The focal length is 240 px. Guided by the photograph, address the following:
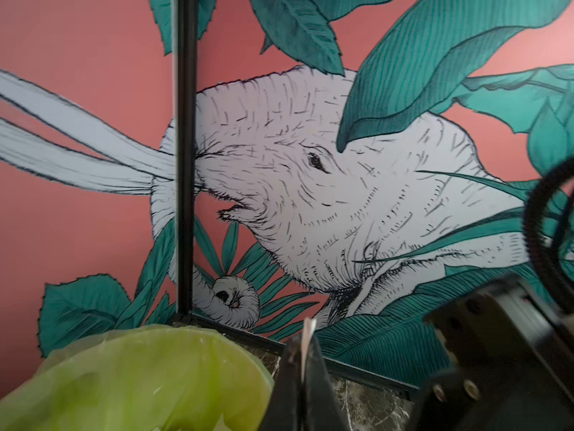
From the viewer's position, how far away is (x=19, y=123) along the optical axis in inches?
12.68

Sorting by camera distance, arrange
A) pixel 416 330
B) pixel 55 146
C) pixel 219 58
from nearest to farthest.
pixel 55 146 < pixel 219 58 < pixel 416 330

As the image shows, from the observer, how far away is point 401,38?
41.7 cm

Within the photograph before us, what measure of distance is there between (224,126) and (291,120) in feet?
0.545

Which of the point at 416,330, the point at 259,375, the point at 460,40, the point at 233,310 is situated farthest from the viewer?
the point at 233,310

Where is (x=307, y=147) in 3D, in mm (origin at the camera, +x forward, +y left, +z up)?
(530, -47, 142)

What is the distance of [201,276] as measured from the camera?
0.732 meters

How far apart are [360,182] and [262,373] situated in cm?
38.8

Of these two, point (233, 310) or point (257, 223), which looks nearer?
point (257, 223)

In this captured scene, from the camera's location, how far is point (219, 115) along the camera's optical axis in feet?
1.858

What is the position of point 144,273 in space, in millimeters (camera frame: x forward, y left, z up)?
(585, 332, -127)

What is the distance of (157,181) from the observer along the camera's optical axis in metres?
0.562

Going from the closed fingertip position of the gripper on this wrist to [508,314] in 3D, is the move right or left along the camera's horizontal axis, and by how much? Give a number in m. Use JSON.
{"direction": "right", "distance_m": 0.090}

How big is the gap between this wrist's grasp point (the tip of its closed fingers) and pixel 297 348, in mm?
12

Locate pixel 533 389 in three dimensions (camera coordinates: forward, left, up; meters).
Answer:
(0.085, -0.090, -0.059)

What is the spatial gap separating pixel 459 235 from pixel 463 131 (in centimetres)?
20.1

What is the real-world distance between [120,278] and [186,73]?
1.424 ft

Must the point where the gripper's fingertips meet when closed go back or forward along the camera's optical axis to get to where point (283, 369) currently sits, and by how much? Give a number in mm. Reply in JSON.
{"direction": "back", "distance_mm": 20}

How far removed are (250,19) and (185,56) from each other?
0.161m

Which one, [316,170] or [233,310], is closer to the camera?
[316,170]

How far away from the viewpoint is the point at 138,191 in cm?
52.1

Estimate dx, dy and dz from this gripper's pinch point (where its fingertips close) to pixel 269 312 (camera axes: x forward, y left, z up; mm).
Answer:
(611, 52, -213)

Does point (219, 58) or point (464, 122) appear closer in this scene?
point (464, 122)

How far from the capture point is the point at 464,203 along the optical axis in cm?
47.6

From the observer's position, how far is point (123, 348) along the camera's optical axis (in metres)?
0.292

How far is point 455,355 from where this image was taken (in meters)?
0.129

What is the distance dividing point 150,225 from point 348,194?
0.457 meters
